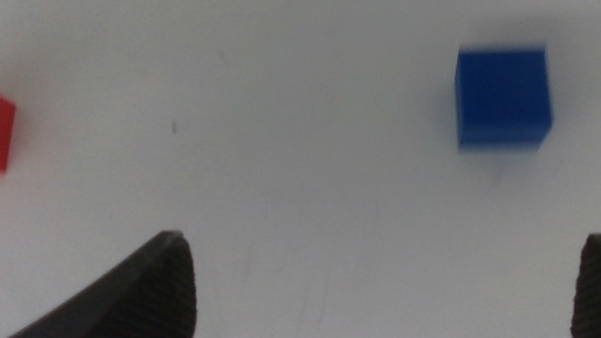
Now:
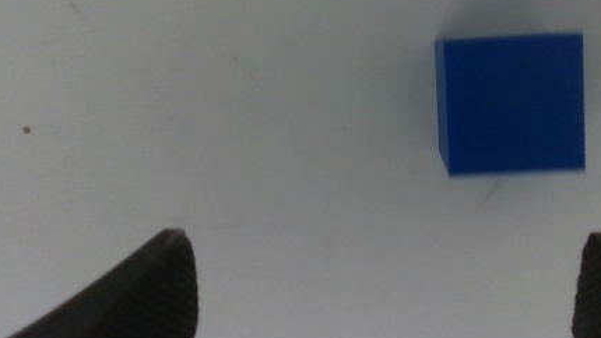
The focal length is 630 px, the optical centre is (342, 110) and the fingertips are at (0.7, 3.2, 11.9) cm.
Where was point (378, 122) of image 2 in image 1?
[415, 131]
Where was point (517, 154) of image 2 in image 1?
[508, 120]
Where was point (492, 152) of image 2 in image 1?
[491, 119]
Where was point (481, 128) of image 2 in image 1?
[483, 105]
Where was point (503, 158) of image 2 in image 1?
[499, 123]
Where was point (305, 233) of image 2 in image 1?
[360, 208]
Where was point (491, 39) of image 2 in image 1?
[488, 52]
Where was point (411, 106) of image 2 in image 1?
[440, 123]
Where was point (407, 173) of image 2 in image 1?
[436, 167]
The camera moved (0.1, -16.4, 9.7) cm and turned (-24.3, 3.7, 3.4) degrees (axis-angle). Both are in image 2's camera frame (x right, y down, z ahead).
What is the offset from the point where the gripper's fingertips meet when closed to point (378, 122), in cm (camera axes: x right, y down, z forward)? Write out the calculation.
Match in image 1: (415, 131)
Lens distortion: small
With the camera's turn undone = (415, 131) rotated by (24.3, -3.7, -3.4) degrees = (370, -152)
Shift in y = -152 − 122 = -274 px
Pixels from centre = -152 − 110 = -262 px
Depth = (focal length × move down − pixels from centre × move ahead) ÷ shift = (630 × (-16.4) − (-262) × 9.7) ÷ (-274) = (-10332 − (-2541.4)) ÷ (-274) = -7790.6 ÷ (-274) = 28.4 cm
Right of the camera = (x − centre x) × depth ÷ focal length = (378 − 342) × 28.4 ÷ 630 = 1.6 cm
Down from the camera = (y − centre y) × depth ÷ focal length = (122 − 110) × 28.4 ÷ 630 = 0.5 cm
Offset = (right, down, depth) − fingertips = (1.6, 0.5, 28.4) − (0.7, 3.2, 11.9) = (0.9, -2.7, 16.5) cm
Would the fingertips close on that exact spot? no
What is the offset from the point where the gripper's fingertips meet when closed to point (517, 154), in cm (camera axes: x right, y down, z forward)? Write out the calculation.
Match in image 1: (508, 120)
Lens distortion: small
With the camera's turn undone = (508, 120) rotated by (24.3, -3.7, -3.4) degrees = (470, -170)
Shift in y = -170 − 154 = -324 px
Pixels from centre = -170 − 110 = -280 px
Depth = (focal length × move down − pixels from centre × move ahead) ÷ shift = (630 × (-16.4) − (-280) × 9.7) ÷ (-324) = (-10332 − (-2716)) ÷ (-324) = -7616 ÷ (-324) = 23.5 cm
Right of the camera = (x − centre x) × depth ÷ focal length = (517 − 342) × 23.5 ÷ 630 = 6.5 cm
Down from the camera = (y − centre y) × depth ÷ focal length = (154 − 110) × 23.5 ÷ 630 = 1.6 cm
Offset = (right, down, depth) − fingertips = (6.5, 1.6, 23.5) − (0.7, 3.2, 11.9) = (5.8, -1.6, 11.6) cm
Would the fingertips close on that exact spot? no
